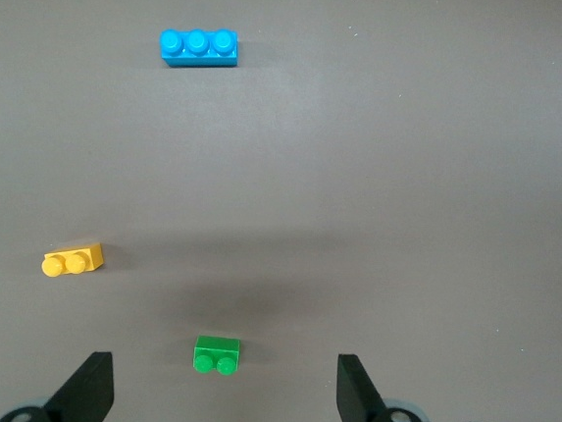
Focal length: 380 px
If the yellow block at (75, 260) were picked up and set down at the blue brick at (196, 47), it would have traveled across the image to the right.
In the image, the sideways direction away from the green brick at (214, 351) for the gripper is right.
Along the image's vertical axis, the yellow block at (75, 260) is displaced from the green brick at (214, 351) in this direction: up.
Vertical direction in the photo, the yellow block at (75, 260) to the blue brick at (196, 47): up.
